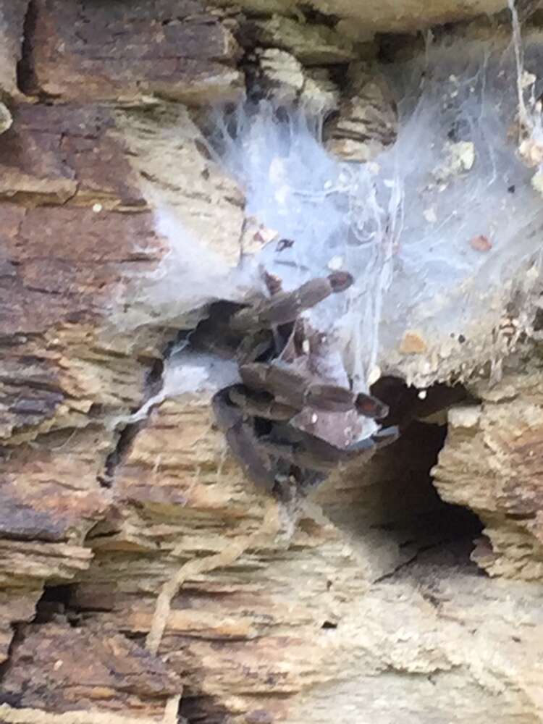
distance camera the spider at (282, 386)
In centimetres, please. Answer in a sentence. Measured from the camera, the spider at (282, 386) is 21.4 centimetres away.
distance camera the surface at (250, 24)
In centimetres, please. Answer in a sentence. Measured from the camera, the surface at (250, 24) is 23.1 centimetres away.
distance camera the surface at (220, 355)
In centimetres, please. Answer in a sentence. Measured from the camera, the surface at (220, 355) is 23.1 centimetres away.
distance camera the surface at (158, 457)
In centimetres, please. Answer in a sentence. Measured from the camera, the surface at (158, 457) is 22.8 centimetres away.
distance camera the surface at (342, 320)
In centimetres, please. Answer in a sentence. Measured from the camera, the surface at (342, 320) is 23.2 centimetres away.
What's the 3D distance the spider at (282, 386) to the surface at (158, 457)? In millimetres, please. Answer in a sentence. The vector from the spider at (282, 386) to the surface at (158, 457) has a length of 29 millimetres.
